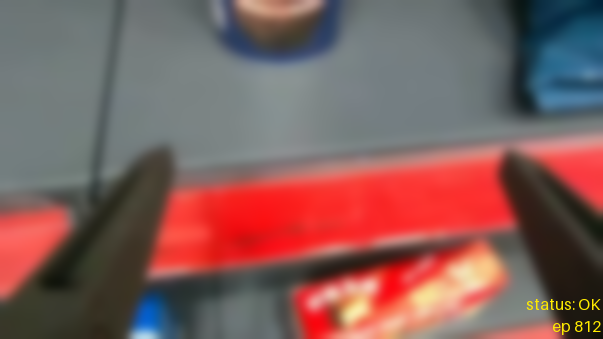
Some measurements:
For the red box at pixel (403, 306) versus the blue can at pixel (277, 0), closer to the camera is the blue can.
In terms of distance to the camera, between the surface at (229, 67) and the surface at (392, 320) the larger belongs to the surface at (392, 320).
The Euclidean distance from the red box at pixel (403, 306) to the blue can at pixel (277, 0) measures 14.3 in.
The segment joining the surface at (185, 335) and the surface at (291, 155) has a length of 17.0 in.
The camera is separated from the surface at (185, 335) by 20.9 in.
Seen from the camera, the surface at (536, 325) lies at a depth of 21.7 in.
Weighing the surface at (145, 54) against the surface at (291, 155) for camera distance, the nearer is the surface at (291, 155).
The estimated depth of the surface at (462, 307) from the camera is 19.6 in.
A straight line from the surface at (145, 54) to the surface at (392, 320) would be 14.5 in long.
